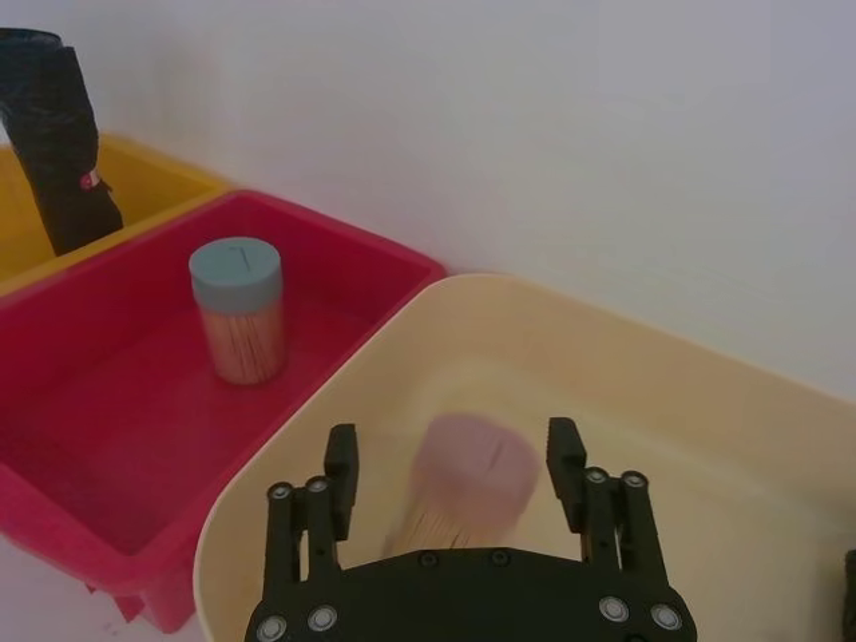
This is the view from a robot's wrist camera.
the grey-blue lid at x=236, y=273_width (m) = 0.047
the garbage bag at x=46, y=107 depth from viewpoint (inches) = 12.3
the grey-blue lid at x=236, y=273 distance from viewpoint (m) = 0.289
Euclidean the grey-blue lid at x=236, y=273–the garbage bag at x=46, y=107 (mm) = 160
